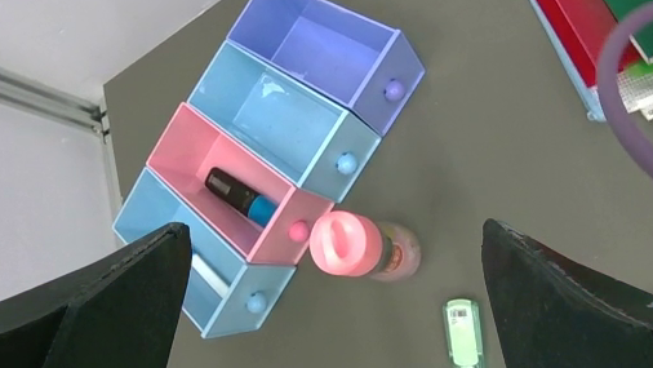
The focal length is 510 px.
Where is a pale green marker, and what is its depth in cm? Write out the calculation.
Position in the image: (462, 327)
Edges: (450, 359), (483, 355)
Size in pixels = sqrt((483 - 450)^2 + (359 - 355)^2) = 33 px
Actual size ≈ 2.5 cm
Depth = focal length * actual size / size in pixels = 510 * 2.5 / 33 = 38.6 cm
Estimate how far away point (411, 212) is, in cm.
44.2
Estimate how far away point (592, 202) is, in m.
0.378
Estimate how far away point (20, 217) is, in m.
0.563
